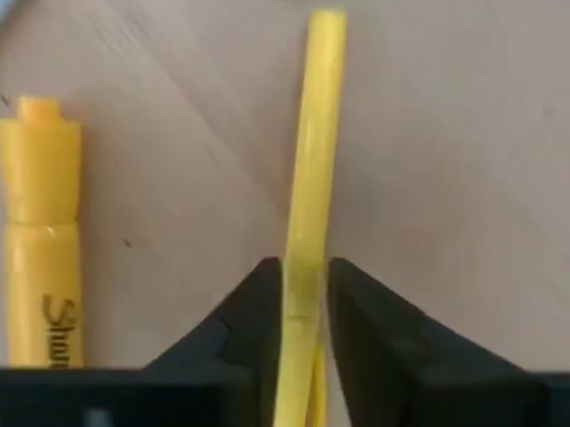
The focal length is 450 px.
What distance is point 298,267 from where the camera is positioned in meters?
0.113

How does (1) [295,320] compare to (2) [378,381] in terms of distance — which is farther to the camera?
(1) [295,320]

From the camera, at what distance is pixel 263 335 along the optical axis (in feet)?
0.225

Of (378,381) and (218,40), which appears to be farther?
(218,40)

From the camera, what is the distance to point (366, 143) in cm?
11.6

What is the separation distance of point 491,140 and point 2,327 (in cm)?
14.1

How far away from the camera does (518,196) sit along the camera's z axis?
122 mm

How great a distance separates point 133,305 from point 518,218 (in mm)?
107

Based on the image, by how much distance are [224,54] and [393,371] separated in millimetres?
82

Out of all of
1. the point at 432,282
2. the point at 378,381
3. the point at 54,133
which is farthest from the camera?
the point at 432,282

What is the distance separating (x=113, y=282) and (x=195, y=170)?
38 millimetres

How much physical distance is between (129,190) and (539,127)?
0.108 meters

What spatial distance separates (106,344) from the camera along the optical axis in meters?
0.121

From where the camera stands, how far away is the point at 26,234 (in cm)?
9.9

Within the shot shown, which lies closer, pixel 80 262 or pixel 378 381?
pixel 378 381

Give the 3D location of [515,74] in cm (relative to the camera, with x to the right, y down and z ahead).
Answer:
(5.9, -3.6, 11.5)

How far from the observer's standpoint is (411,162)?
11.8cm

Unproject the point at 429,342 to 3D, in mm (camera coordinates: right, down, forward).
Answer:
(21, 19, 66)

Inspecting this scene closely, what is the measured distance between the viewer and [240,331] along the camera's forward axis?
0.219 feet

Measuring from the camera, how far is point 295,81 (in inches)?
4.39

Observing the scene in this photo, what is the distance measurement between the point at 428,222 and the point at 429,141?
22mm

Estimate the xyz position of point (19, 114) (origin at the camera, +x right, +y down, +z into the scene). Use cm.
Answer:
(-6.0, -2.2, 9.7)

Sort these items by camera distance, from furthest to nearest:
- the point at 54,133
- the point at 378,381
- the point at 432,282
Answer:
the point at 432,282 > the point at 54,133 > the point at 378,381
